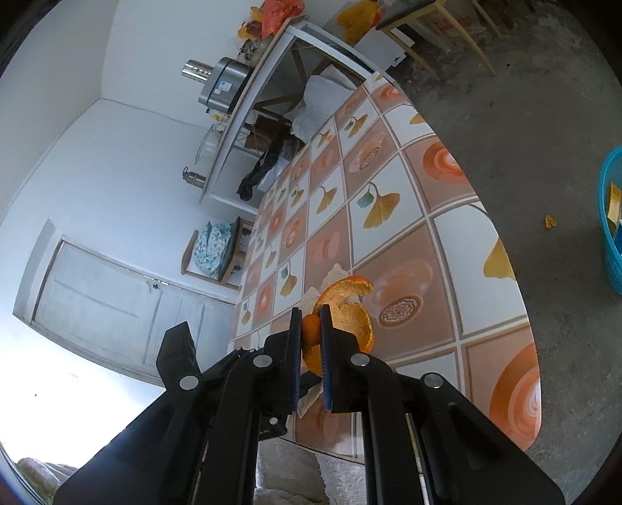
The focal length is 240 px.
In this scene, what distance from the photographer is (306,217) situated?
0.397m

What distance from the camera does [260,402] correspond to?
0.210 ft

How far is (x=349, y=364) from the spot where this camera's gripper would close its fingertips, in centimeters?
5.6

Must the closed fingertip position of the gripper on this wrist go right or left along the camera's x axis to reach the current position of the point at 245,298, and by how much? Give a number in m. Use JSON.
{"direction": "left", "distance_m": 0.151}

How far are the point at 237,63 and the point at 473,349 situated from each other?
123.3cm

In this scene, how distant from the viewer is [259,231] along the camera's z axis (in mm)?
682

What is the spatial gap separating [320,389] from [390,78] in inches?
63.62

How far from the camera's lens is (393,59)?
1.109 metres

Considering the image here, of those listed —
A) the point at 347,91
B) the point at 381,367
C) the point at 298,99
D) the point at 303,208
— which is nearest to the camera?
the point at 381,367

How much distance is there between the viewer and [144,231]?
162.8 centimetres

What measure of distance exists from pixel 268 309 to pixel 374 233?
24.9cm

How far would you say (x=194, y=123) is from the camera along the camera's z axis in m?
2.195

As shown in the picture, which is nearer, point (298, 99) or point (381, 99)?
point (381, 99)

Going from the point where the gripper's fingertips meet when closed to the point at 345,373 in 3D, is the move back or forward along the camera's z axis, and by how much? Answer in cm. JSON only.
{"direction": "back", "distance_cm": 5.7}

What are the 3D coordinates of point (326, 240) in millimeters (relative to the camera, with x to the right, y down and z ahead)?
(24, -21, 311)

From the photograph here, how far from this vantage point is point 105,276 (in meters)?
1.425

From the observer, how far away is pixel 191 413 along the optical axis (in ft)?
0.177

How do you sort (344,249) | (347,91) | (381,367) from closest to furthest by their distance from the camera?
(381,367)
(344,249)
(347,91)

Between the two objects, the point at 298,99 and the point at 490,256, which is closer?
the point at 490,256

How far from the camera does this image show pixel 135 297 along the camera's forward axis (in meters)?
1.538

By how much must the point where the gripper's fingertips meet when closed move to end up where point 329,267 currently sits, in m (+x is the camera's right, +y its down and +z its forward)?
(0.023, -0.023, 0.152)

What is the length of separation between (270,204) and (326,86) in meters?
1.061

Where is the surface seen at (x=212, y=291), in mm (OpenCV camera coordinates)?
(-781, 289, 1842)

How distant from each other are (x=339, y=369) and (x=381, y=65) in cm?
177.6

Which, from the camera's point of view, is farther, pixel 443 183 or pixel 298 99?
pixel 298 99

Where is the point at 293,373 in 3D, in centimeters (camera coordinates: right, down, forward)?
(-0.5, 4.0, 7.5)

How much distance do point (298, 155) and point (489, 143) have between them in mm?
646
